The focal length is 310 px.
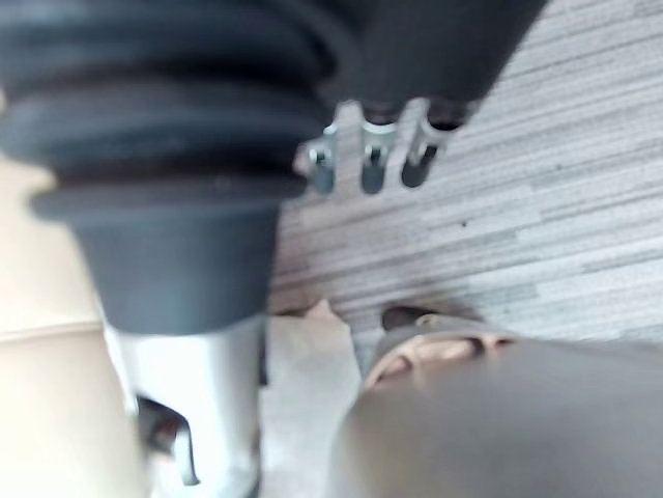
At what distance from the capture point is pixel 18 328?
0.315 metres

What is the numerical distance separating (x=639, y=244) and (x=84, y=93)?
69.2cm

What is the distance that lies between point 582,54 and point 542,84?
8.9 centimetres

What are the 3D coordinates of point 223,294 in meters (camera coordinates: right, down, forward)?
(-0.021, 0.007, 0.065)

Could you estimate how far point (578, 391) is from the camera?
0.379 feet

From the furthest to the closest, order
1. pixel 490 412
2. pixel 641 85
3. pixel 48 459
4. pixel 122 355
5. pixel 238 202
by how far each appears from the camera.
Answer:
pixel 641 85 > pixel 48 459 > pixel 490 412 > pixel 122 355 > pixel 238 202

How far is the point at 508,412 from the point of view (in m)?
0.117

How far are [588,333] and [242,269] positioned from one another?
628 mm

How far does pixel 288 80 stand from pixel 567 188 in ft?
2.024

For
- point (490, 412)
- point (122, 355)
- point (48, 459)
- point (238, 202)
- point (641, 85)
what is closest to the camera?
point (238, 202)

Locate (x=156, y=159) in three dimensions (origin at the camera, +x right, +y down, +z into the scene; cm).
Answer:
(-2.5, -1.5, 4.8)

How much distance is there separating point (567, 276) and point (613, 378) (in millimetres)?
477

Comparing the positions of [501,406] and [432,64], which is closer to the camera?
[432,64]

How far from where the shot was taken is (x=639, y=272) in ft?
1.581

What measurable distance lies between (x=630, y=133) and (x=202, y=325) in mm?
708

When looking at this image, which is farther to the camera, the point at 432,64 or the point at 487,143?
the point at 487,143

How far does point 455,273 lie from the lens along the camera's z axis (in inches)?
21.17

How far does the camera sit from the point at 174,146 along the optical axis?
0.047 m

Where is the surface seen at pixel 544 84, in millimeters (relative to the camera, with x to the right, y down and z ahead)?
(385, -305, 537)

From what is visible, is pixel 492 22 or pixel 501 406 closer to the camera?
pixel 492 22

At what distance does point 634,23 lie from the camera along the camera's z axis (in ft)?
1.709

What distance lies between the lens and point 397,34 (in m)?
0.061

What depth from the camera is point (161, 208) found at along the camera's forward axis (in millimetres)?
49
